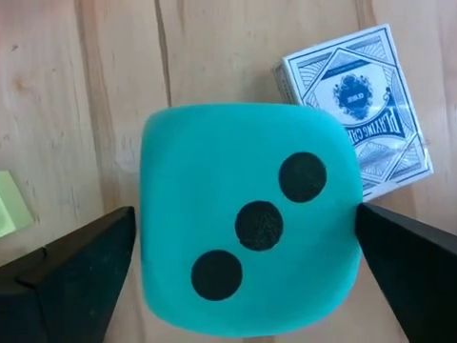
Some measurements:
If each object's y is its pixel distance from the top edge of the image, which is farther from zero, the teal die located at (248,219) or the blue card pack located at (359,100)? the teal die
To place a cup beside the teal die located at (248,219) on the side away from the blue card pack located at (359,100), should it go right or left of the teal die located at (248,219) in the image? left
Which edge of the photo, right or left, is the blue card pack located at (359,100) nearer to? right
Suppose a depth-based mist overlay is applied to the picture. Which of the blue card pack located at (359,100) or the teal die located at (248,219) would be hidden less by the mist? the teal die
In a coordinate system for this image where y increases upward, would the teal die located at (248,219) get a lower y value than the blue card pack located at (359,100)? yes
